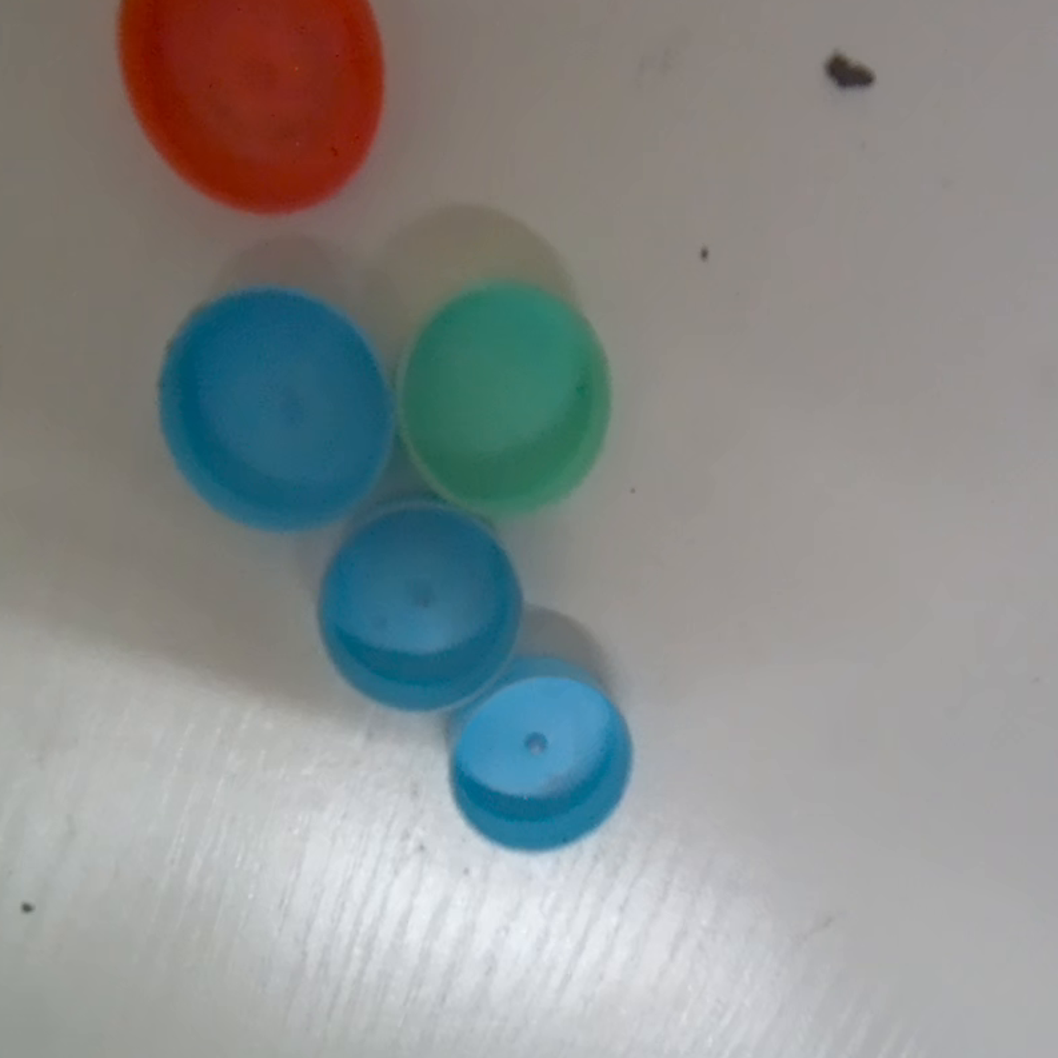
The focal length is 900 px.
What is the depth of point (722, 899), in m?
0.15
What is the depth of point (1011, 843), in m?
0.16
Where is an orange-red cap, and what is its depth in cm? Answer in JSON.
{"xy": [251, 34], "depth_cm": 9.5}
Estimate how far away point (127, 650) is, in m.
0.12
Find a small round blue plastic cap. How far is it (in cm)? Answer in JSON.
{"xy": [278, 416], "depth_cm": 10.8}
